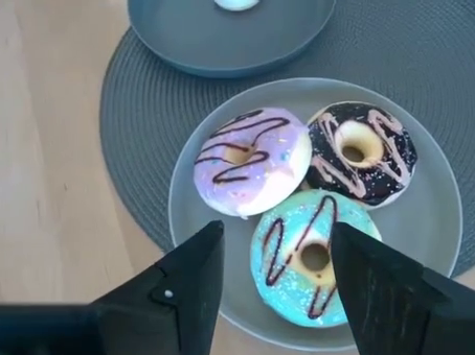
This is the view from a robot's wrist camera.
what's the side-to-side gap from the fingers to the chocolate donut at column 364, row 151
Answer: Just about 7.1 cm right.
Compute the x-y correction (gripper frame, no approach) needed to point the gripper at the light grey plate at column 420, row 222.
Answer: Move the gripper 10.7 cm right and 4.8 cm down.
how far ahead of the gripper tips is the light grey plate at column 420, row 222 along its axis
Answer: 11.4 cm ahead.
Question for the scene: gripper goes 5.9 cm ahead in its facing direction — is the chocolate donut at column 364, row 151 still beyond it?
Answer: yes
